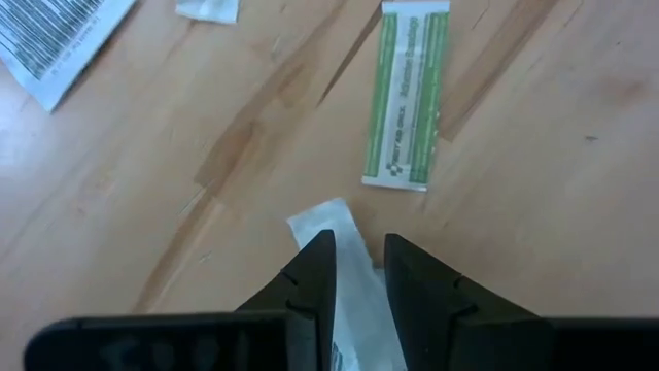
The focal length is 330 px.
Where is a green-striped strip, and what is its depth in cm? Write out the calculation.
Position in the image: (407, 98)
Opposite edges: (375, 89), (439, 96)
Size in pixels = √((439 − 375)² + (96 − 89)²) = 64 px
Physical size ≈ 2.1 cm
Depth = focal length × physical size / size in pixels = 330 × 2.1 / 64 = 10.8 cm
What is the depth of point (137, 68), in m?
0.123
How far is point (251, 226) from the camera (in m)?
0.119
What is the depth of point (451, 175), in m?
0.110
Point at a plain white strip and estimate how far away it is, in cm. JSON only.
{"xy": [353, 263], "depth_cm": 11.4}
